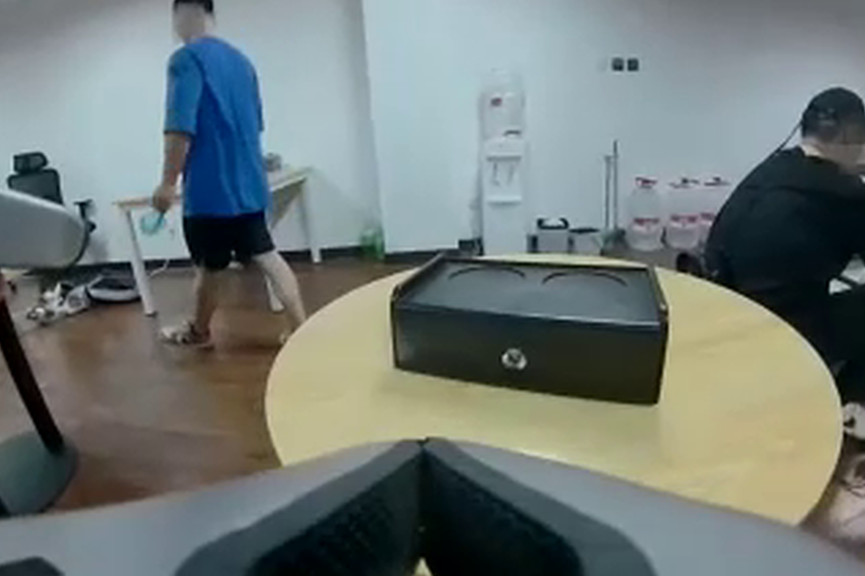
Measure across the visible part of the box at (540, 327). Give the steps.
Actual size ≈ 23.4 cm
Edges: (390, 317), (667, 337)
Size in pixels = √((667 - 390)² + (337 - 317)²) = 278 px
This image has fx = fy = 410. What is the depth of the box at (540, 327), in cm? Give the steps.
Depth = focal length · actual size / size in pixels = 410 · 23.4 / 278 = 34.5 cm
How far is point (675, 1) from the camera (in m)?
2.472
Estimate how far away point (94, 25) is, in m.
2.710
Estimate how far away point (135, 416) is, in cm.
137.5
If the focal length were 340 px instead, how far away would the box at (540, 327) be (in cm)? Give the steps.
Depth = focal length · actual size / size in pixels = 340 · 23.4 / 278 = 28.6 cm
